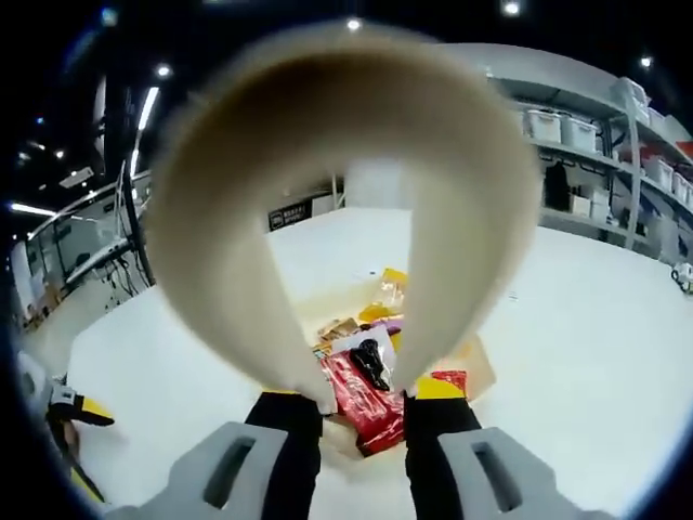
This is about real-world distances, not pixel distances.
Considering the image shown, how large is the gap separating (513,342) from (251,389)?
0.926 feet

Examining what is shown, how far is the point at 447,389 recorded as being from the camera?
0.084 meters

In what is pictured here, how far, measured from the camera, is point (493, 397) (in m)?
0.154

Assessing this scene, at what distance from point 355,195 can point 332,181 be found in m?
0.312

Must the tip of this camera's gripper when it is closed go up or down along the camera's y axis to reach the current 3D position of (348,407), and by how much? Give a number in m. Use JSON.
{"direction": "down", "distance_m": 0.036}

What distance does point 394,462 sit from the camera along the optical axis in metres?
0.118

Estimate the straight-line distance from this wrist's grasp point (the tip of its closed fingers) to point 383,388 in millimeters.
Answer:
33

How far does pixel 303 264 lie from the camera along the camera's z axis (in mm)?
459

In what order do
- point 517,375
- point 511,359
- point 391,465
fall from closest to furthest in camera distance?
point 391,465 < point 517,375 < point 511,359

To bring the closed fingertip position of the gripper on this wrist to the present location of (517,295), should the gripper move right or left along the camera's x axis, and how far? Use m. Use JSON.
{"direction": "right", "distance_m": 0.233}

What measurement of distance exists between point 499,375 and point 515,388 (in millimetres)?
23

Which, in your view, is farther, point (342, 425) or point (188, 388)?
point (188, 388)

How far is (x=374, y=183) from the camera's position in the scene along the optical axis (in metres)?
2.407

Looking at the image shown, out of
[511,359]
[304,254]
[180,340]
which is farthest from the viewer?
[304,254]

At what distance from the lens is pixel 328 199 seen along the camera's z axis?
96.44 inches

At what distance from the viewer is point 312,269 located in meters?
0.433

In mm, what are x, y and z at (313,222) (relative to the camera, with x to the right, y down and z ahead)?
(-175, -183, 841)

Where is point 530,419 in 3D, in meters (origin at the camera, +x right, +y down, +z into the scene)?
(0.143, 0.125, 0.121)

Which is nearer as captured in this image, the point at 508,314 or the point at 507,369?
the point at 507,369

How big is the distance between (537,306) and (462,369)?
197mm

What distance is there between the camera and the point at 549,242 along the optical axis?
0.515 m

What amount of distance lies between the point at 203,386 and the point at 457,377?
9.76 inches

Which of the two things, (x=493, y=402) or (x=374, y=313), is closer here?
(x=493, y=402)

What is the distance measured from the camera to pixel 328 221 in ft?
2.700

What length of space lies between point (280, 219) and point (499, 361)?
84.64 inches

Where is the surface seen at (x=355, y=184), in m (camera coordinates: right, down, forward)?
(-0.047, -0.990, 2.494)

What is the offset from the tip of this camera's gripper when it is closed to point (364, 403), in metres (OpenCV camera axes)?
(-0.008, 0.033, 0.007)
